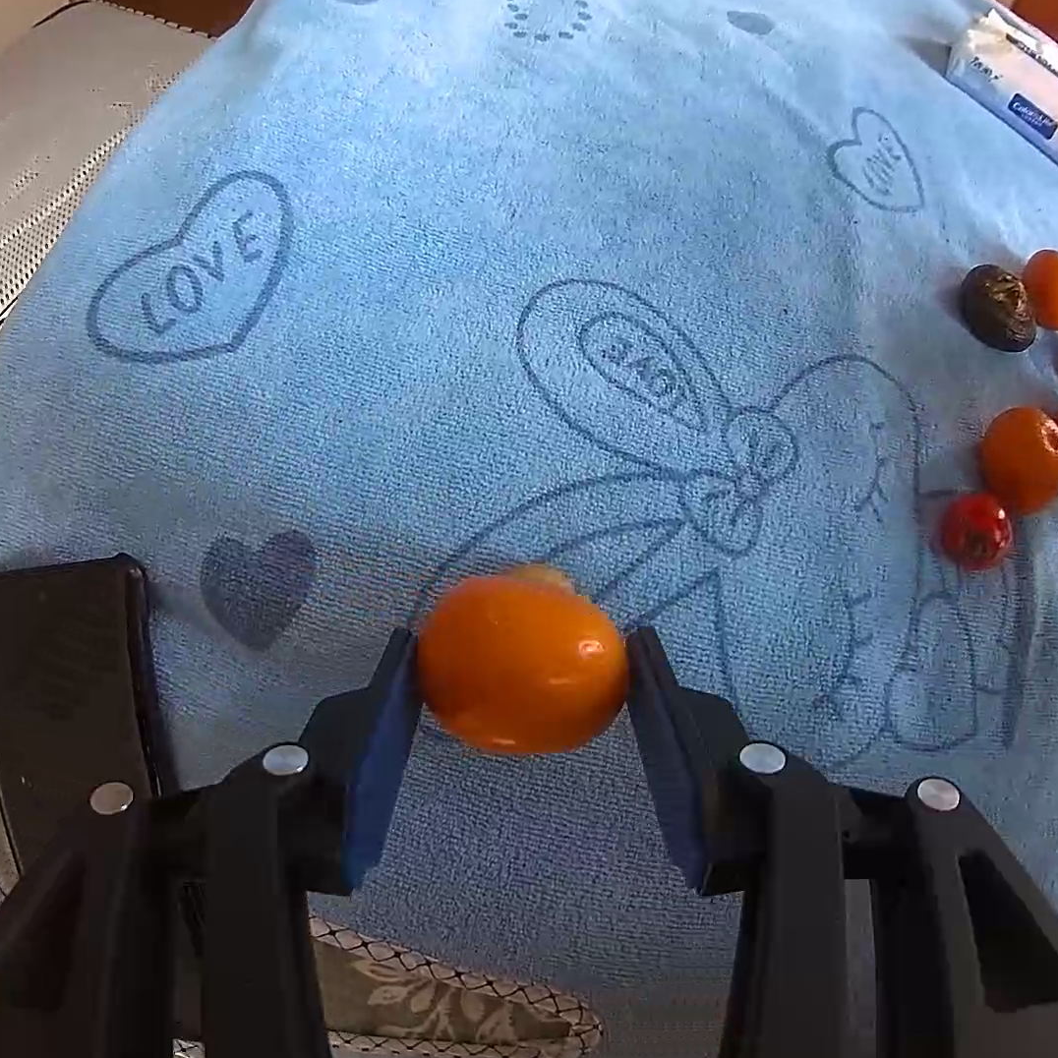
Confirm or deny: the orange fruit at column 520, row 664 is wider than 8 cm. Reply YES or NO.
NO
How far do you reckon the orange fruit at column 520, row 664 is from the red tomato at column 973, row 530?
16.0 cm
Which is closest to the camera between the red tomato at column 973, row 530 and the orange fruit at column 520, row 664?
the orange fruit
